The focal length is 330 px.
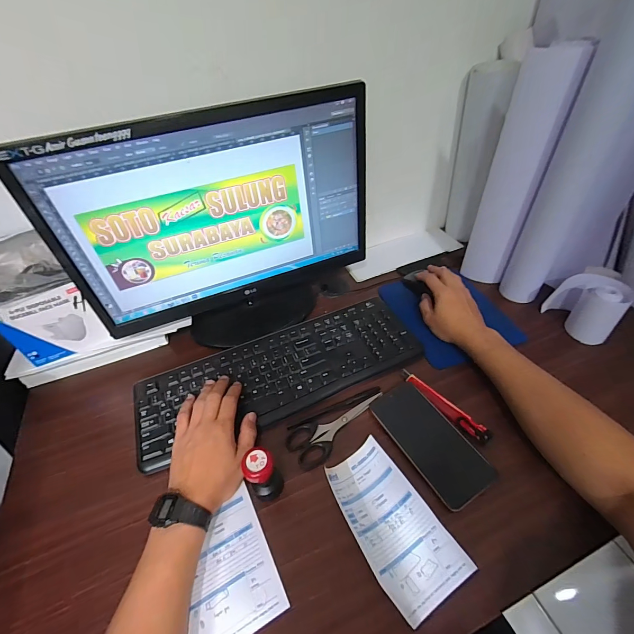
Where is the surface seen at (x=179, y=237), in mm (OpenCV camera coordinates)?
(-191, -110, 461)

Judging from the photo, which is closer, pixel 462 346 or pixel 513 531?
pixel 513 531

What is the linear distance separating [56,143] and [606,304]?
2.440 ft

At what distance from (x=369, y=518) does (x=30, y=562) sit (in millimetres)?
378

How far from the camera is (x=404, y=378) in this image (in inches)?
20.03

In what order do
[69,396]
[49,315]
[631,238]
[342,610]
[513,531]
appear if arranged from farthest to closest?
[631,238] > [69,396] > [49,315] > [513,531] > [342,610]

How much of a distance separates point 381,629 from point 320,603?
60mm

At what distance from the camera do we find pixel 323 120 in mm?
443

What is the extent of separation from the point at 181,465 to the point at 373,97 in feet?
2.314

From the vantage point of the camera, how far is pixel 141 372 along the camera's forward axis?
2.026 ft

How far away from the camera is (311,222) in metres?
0.526

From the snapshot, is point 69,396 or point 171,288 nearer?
point 171,288

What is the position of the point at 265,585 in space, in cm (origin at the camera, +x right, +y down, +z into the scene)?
(-5.3, 28.0, 34.4)

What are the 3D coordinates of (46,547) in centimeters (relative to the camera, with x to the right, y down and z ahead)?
(-30.9, 26.3, 37.7)

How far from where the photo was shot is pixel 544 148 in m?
0.474

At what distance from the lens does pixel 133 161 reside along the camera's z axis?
1.266ft

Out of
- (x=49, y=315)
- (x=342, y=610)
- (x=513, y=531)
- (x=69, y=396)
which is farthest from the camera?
(x=69, y=396)

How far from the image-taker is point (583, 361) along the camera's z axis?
556 mm

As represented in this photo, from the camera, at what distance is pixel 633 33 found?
35.3cm

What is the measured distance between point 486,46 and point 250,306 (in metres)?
0.611

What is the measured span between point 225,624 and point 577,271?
2.301 ft

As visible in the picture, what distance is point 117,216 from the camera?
415 mm
